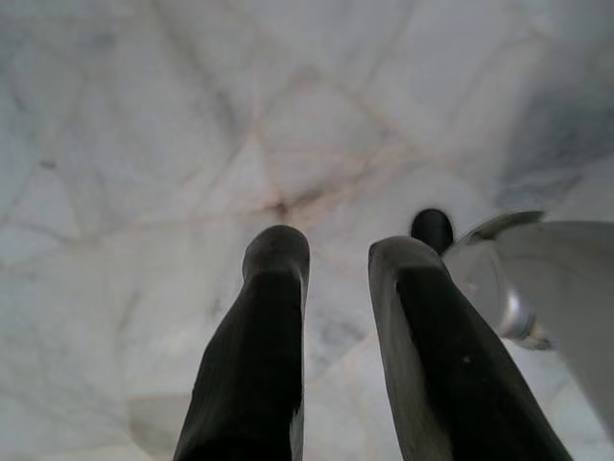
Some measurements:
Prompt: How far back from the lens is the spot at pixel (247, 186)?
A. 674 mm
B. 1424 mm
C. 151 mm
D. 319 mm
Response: A

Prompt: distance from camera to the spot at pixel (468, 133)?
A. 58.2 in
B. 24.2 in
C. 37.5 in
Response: B

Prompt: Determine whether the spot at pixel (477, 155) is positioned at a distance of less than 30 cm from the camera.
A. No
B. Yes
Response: A

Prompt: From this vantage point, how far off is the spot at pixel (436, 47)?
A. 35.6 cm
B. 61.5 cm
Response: B

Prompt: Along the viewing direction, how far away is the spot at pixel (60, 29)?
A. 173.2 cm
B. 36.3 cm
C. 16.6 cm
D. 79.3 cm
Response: D

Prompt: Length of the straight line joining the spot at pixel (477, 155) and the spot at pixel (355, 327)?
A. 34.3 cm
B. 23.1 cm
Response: A

